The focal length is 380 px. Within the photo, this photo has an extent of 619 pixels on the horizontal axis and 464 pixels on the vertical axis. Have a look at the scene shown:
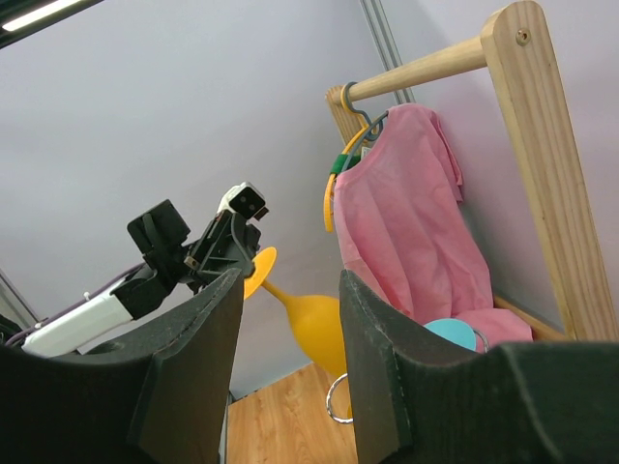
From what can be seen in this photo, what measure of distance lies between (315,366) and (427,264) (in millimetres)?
387

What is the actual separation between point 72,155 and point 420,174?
0.75 metres

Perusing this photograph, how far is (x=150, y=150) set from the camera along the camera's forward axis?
0.83 metres

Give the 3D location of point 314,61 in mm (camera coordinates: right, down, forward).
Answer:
(18, -379, 845)

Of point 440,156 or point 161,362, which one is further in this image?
point 440,156

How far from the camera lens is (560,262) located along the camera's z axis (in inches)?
13.65

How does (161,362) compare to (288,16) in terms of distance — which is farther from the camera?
(288,16)

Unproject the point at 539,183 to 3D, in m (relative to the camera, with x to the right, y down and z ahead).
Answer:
(0.200, -0.040, 0.321)

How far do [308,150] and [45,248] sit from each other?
2.100ft

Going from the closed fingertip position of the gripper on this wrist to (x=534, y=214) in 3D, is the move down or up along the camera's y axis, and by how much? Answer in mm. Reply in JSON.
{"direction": "up", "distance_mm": 34}

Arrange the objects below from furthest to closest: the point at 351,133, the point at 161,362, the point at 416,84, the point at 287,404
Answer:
the point at 287,404
the point at 351,133
the point at 416,84
the point at 161,362

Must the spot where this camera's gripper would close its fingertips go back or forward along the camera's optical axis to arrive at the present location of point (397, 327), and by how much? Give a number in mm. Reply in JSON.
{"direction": "back", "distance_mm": 60}

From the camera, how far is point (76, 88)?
2.544 ft

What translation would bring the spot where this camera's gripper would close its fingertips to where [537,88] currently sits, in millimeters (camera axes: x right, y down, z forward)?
(191, -133, 149)

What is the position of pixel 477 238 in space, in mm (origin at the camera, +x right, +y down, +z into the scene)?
(399, 20, 876)

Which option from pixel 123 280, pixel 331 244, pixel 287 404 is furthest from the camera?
pixel 331 244

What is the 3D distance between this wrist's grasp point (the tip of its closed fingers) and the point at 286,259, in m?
0.81

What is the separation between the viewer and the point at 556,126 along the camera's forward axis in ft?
1.01

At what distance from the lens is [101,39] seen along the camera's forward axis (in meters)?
0.76

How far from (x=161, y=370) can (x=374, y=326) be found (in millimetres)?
48

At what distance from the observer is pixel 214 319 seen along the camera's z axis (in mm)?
102

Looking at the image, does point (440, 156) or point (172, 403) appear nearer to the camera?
point (172, 403)

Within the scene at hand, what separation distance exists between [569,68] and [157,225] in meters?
0.58

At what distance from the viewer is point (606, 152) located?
0.47m

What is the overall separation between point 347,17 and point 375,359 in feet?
2.99

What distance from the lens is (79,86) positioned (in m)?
0.78

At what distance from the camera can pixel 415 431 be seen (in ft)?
0.19
